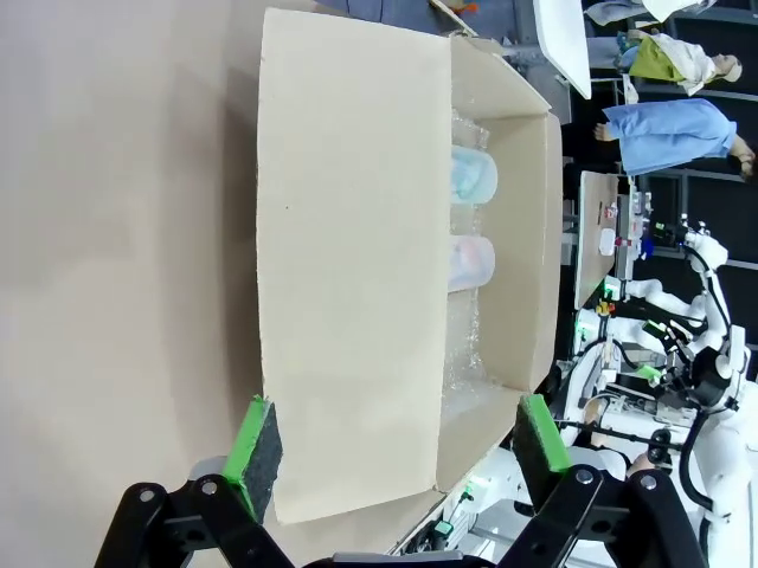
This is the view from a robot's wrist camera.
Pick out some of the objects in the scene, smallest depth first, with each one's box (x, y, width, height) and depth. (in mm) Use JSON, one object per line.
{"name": "open cardboard box", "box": [257, 9, 304, 554], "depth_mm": 240}
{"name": "light blue plastic cup", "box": [451, 146, 46, 59], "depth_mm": 459}
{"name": "clear bubble wrap", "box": [451, 109, 39, 41], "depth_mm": 468}

